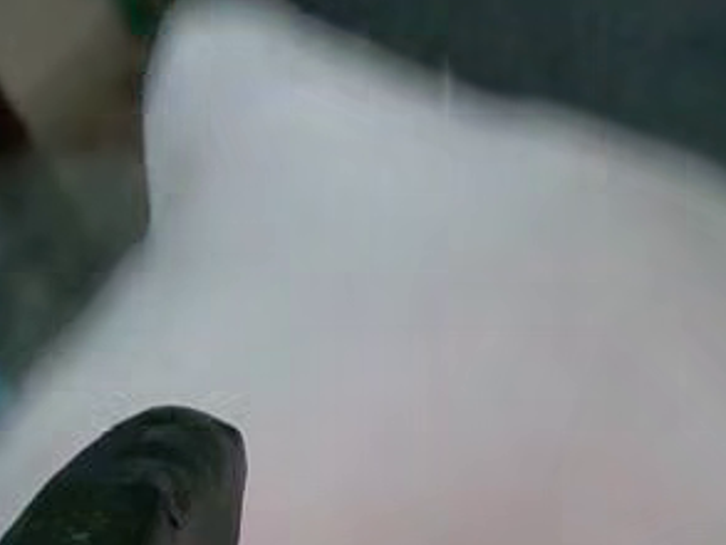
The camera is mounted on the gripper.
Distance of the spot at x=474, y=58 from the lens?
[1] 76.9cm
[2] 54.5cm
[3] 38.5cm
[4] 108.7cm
[2]
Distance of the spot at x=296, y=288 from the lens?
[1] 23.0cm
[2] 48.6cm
[1]
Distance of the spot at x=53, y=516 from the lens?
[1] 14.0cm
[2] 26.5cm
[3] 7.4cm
[3]
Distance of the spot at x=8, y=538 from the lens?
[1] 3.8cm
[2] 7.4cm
[2]
